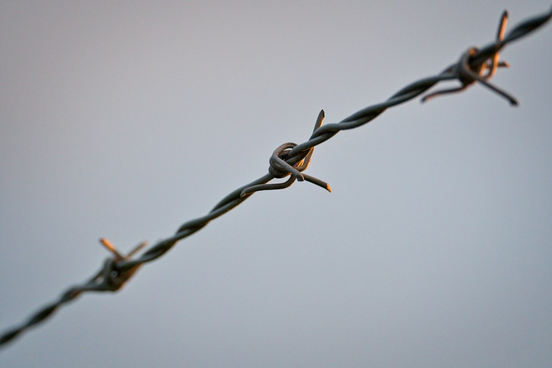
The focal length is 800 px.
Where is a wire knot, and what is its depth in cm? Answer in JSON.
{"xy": [478, 68], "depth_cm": 24.7}
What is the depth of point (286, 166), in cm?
28.7
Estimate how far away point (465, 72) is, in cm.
24.3
